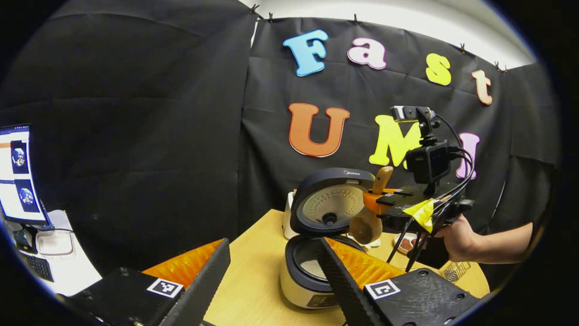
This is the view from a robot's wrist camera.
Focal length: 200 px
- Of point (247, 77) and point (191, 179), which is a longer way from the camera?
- Point (247, 77) is farther.
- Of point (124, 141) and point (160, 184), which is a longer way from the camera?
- Point (160, 184) is farther.
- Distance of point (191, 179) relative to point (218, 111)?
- Best guess: 405 millimeters.
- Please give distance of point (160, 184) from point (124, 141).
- About 269 millimeters, straight-line.
